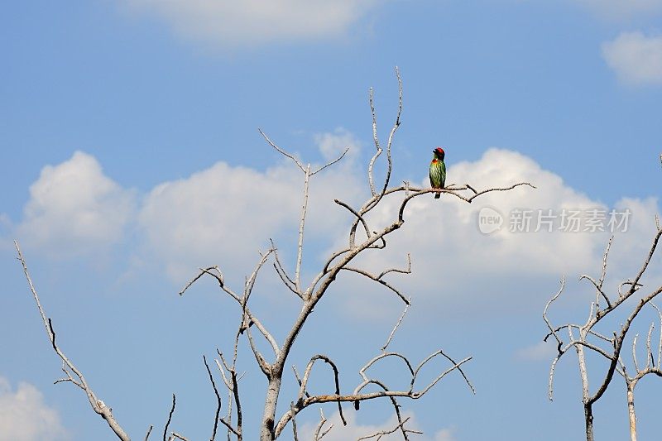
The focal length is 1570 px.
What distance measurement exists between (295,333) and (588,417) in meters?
5.20

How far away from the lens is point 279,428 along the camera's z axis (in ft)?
39.8

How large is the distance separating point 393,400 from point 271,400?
1332 mm

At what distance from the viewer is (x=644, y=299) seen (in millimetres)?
14070

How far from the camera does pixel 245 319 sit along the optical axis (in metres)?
12.3

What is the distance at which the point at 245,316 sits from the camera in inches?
479

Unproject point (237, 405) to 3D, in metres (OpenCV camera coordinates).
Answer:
(-0.66, 1.32, 11.16)

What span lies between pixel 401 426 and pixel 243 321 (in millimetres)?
1945

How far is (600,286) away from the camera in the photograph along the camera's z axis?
1589 centimetres

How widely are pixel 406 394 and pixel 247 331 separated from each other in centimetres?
147

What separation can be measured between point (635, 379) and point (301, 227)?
6.32 meters

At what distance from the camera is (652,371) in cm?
1725

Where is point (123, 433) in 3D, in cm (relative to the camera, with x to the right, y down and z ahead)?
(-154, 158, 1166)

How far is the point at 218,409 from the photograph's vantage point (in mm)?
10672

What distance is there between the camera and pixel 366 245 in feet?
40.5

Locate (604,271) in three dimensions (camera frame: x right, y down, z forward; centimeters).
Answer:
(282, 53, 1619)

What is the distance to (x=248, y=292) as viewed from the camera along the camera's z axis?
11922 mm
